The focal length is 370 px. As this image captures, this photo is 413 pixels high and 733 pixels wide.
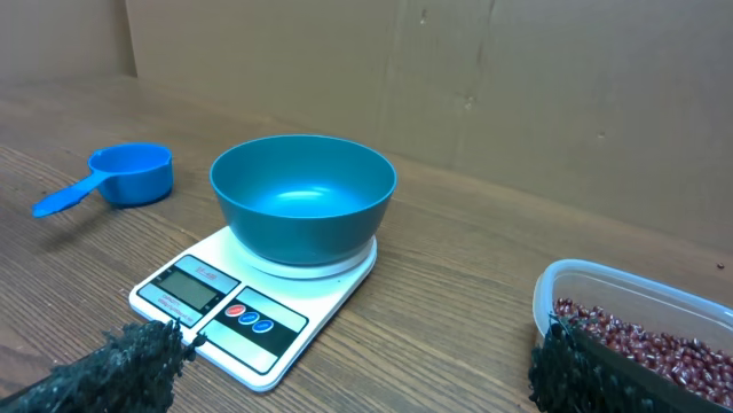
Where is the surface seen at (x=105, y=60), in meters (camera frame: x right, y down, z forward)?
(-0.632, -0.355, 0.904)

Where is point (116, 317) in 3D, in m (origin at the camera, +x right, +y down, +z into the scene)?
(-0.203, 0.092, 0.302)

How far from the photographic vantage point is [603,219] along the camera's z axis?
53.9cm

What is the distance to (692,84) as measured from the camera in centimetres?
45.0

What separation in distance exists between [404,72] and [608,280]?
17.12 inches

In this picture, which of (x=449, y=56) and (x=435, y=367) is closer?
(x=435, y=367)

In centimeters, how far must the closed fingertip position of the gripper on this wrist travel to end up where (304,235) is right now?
19.6

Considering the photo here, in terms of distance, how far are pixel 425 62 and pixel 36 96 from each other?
0.76 metres

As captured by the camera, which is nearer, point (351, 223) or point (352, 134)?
point (351, 223)

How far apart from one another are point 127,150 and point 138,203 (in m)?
0.08

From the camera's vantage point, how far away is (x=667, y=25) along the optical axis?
44.2 centimetres

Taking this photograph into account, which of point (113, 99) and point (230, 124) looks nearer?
point (230, 124)

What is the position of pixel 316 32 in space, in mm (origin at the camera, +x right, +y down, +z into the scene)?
(-83, -305, 658)

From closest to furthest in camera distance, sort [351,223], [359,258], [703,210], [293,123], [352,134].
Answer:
[351,223], [359,258], [703,210], [352,134], [293,123]

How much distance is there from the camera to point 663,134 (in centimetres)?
48.1

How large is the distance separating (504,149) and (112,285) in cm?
53.6

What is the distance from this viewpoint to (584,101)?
509mm

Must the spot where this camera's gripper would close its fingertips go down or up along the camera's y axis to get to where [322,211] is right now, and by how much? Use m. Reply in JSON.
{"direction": "up", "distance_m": 0.027}

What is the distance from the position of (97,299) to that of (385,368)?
0.25m

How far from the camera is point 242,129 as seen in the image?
0.70 metres

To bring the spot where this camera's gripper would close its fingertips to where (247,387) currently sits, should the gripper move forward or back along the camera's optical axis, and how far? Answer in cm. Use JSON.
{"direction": "forward", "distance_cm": 16.9}

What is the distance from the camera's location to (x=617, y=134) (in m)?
0.50

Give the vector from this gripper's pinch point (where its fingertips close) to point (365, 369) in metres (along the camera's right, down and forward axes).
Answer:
(0.002, 0.092, 0.190)

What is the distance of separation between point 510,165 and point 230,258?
0.44 metres

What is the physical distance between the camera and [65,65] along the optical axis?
32.98 inches

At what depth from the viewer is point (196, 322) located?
0.940 ft

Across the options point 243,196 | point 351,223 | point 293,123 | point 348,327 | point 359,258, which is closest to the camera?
point 351,223
